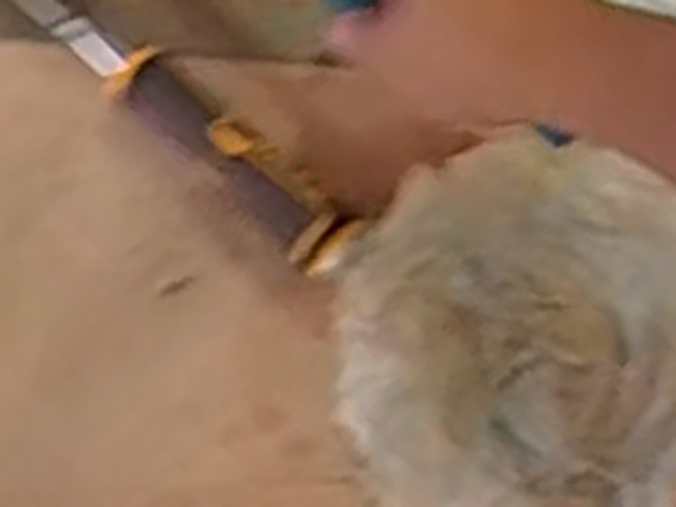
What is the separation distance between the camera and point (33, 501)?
25.86 inches

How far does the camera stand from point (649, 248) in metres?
0.654

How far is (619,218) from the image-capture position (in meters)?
0.655

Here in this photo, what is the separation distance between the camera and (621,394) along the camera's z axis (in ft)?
2.090

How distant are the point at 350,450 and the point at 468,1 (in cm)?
19.9

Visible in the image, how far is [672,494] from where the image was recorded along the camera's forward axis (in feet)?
2.081

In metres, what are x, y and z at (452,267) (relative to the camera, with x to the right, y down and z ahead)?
(0.049, 0.006, 0.665)

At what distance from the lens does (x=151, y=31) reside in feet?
2.297

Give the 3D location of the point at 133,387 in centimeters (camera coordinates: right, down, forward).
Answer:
(-8.9, 5.8, 66.9)

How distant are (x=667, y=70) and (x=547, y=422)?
0.179 m

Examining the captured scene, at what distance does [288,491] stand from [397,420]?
56 mm

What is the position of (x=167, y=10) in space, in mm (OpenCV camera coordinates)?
(-77, -110, 698)

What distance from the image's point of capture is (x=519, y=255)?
0.656 meters

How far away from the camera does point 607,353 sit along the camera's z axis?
0.641m

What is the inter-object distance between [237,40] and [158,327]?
0.437 feet

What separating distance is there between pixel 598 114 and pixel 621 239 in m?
0.136

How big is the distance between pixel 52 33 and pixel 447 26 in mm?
209

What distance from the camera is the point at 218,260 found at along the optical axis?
0.671 metres
